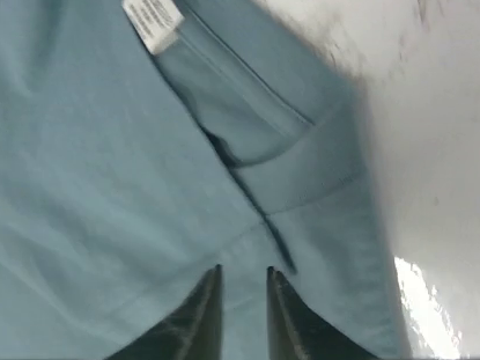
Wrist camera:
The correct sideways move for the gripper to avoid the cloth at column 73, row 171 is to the right.
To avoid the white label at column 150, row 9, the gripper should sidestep right.
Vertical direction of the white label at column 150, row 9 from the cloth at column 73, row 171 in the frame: up
